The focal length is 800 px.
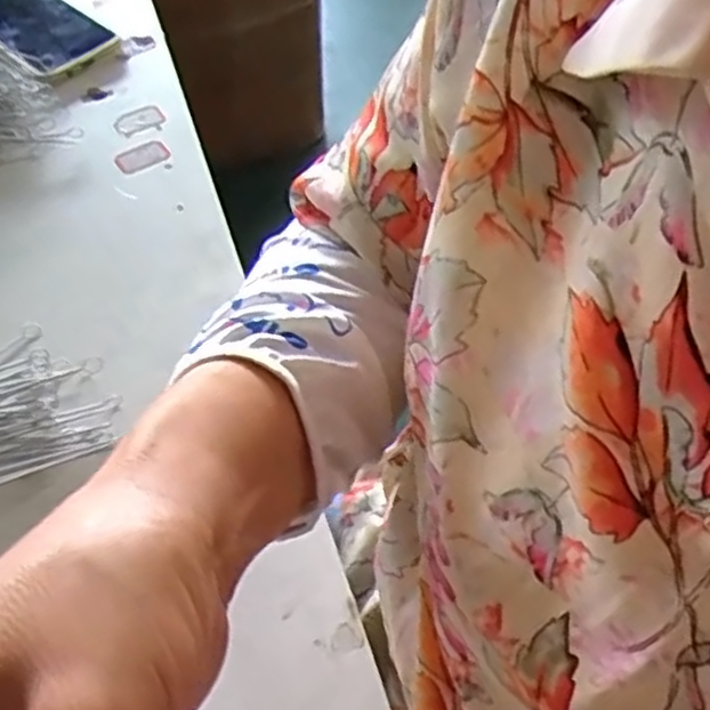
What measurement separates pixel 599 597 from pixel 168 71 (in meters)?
0.54

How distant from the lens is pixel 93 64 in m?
0.62

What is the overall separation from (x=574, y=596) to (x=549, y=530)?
18 millimetres

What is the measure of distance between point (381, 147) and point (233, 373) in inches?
4.58

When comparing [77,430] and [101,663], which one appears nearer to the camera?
[101,663]

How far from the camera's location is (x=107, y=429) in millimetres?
421

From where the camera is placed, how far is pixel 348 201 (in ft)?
1.03

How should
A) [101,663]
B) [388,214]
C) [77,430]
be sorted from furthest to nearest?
1. [77,430]
2. [388,214]
3. [101,663]

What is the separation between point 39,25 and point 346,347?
1.631 feet

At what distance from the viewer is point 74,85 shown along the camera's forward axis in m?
0.61

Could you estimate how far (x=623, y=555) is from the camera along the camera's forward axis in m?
0.20

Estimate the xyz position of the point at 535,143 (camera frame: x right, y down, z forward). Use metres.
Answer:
(0.048, -0.056, 0.216)

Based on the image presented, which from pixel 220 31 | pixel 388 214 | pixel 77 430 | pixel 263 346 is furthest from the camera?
pixel 220 31

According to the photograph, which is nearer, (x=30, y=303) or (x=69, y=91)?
(x=30, y=303)

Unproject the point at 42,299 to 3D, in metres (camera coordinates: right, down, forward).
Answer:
(-0.189, -0.033, 0.479)

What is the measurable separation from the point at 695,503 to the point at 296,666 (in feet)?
0.73

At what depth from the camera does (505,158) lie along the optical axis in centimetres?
22.0

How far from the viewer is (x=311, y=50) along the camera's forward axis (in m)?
1.53

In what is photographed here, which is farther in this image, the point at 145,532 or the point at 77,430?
the point at 77,430

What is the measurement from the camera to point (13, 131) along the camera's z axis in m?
0.55

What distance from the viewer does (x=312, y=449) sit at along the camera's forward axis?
0.826ft

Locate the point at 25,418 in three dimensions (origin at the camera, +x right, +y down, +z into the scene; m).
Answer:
(-0.174, 0.034, 0.416)

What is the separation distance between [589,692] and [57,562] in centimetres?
14.0
